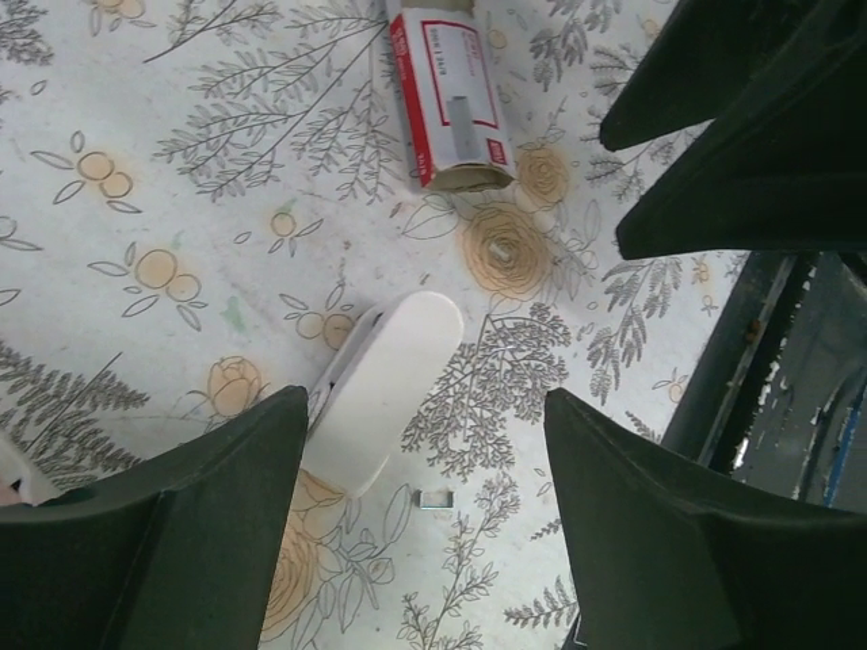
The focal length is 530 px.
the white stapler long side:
0.06 metres
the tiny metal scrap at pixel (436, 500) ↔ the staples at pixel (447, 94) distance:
0.15 metres
